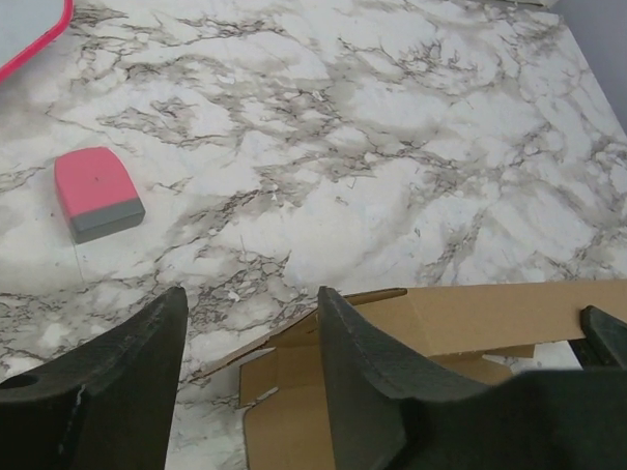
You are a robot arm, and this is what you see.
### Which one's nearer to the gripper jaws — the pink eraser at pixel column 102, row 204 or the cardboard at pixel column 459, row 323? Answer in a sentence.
Considering the pink eraser at pixel column 102, row 204 and the cardboard at pixel column 459, row 323, the one nearest the gripper tips turns out to be the cardboard.

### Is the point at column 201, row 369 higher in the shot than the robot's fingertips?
No.

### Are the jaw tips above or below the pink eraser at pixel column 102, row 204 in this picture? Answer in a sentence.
The jaw tips appear below the pink eraser at pixel column 102, row 204 in the picture.

